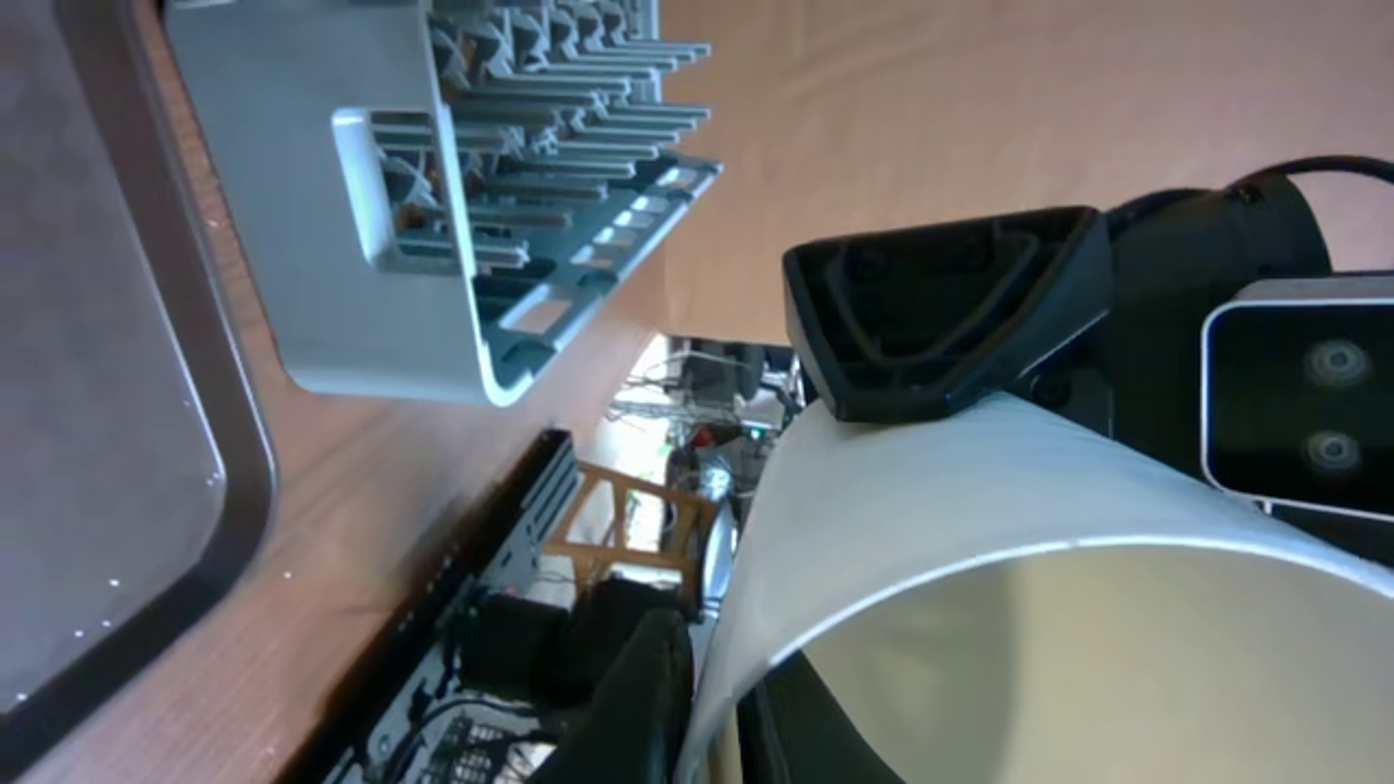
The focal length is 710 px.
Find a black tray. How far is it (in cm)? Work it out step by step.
Pixel: (138, 469)
Edge pixels: (137, 44), (137, 674)
Span in the image = 674 - 44 = 630 px
Actual span: about 22.6 cm
Depth = focal length * actual span / span in the image = 710 * 22.6 / 630 = 25.5 cm
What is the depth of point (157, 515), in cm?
26.7
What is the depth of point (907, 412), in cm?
10.3
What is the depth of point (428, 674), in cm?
42.7
